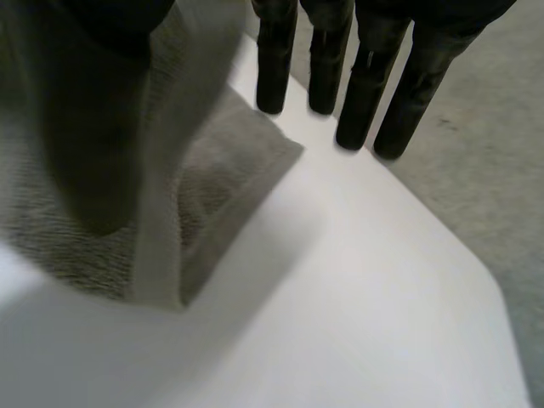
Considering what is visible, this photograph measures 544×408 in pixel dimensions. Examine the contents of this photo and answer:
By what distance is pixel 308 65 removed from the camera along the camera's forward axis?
21.48 inches

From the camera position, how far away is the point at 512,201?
19.09 inches

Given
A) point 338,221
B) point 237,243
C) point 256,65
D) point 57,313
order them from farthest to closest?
point 256,65
point 338,221
point 237,243
point 57,313

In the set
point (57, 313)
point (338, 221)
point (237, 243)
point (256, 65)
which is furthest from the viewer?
point (256, 65)

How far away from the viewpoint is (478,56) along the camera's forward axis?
0.444 m

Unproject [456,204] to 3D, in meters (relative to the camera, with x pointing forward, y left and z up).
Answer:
(0.520, -0.293, -0.005)

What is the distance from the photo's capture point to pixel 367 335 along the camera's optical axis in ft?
0.793

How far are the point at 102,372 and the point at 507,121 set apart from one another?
0.539 meters

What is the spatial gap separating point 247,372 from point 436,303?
0.255 meters

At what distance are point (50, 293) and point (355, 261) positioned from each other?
230 millimetres

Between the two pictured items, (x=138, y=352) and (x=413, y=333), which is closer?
(x=138, y=352)

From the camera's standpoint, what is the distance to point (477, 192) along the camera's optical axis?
501 millimetres

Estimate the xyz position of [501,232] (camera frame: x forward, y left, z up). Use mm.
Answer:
(505, -354, -48)

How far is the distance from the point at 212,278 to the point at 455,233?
476 mm

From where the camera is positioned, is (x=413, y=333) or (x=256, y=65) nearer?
(x=413, y=333)

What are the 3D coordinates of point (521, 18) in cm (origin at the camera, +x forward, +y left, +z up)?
(41.3, -31.4, 22.7)

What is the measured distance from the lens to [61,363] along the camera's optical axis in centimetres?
12.7

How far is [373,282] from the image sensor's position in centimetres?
29.1

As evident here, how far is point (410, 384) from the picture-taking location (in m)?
0.239

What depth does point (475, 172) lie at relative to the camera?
49.3cm

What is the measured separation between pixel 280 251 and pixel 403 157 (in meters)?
0.373

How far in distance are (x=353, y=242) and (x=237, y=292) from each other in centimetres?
15.6

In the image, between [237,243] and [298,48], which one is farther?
[298,48]
